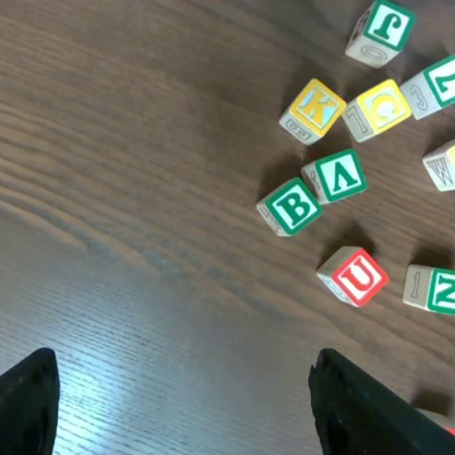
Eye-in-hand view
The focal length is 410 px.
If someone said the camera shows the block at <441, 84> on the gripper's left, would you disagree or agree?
disagree
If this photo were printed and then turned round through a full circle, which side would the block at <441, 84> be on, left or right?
right
